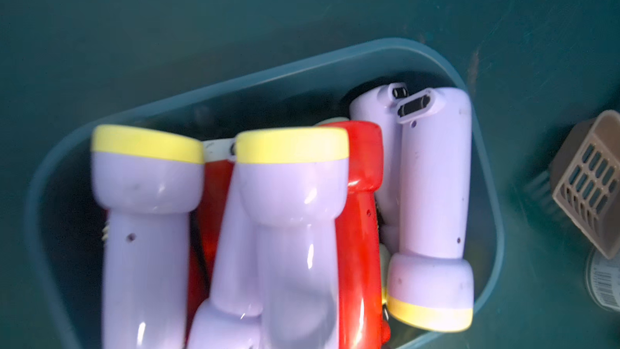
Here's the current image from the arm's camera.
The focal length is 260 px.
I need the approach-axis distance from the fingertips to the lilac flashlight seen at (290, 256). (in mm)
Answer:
22
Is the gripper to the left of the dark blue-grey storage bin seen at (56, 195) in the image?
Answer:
No
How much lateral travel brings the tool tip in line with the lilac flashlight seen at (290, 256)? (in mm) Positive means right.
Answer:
-6
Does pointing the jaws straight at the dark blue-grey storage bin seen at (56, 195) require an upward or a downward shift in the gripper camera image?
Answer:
up
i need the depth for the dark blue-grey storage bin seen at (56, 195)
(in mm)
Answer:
126
